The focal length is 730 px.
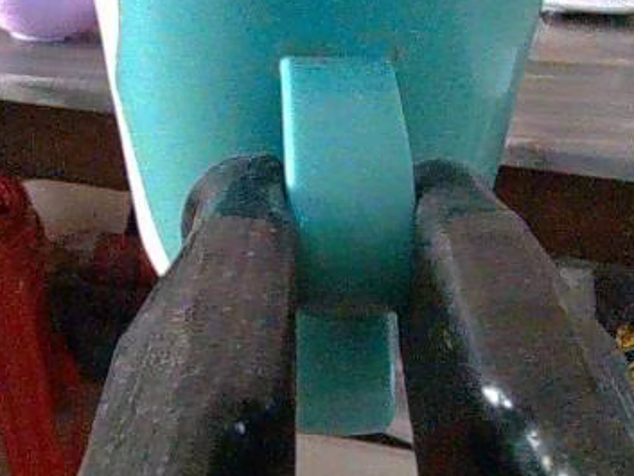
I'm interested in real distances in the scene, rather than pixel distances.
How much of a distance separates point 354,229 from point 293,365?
0.02 metres

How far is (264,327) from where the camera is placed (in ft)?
0.21

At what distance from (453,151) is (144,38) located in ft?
0.17

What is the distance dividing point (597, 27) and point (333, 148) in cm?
80.4

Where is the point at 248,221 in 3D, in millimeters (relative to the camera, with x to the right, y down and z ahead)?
(-7, -2, 78)

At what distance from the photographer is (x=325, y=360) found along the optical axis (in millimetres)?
98

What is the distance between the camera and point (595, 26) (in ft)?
2.64

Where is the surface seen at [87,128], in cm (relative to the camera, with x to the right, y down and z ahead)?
(-16.9, -8.0, 51.7)

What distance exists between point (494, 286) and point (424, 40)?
0.127ft

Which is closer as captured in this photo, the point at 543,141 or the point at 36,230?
the point at 543,141

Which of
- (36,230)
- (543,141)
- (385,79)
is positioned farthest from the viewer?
(36,230)

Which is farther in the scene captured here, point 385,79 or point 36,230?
point 36,230

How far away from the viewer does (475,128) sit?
4.59 inches

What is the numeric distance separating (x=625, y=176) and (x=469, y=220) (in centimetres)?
44.4

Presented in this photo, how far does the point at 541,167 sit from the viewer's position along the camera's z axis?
0.49 meters

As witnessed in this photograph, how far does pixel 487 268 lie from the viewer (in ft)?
0.23

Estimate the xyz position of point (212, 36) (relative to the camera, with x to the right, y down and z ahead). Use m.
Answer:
(-0.014, -0.027, 0.094)

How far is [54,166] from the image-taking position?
1.798ft

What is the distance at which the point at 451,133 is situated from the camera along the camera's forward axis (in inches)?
4.38

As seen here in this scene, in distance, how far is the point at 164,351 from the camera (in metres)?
0.06

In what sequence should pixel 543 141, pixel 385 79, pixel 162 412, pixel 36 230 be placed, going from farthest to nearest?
1. pixel 36 230
2. pixel 543 141
3. pixel 385 79
4. pixel 162 412

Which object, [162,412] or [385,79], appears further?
[385,79]
